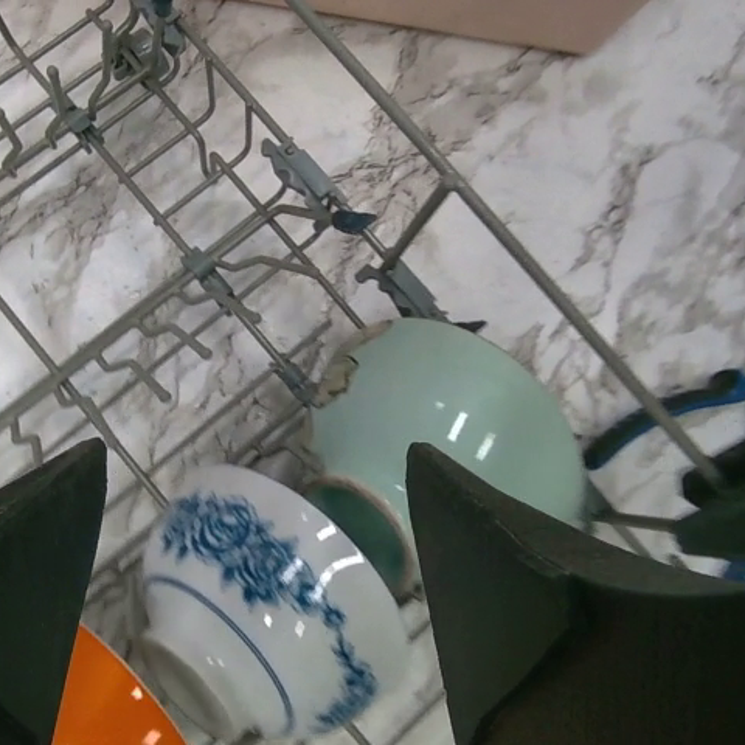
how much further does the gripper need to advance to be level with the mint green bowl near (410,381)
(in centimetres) It's 5.6 centimetres.
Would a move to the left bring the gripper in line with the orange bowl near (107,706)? Yep
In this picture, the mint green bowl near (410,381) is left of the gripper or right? I'm going with right.
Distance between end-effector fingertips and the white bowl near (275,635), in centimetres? roughly 8.1 centimetres
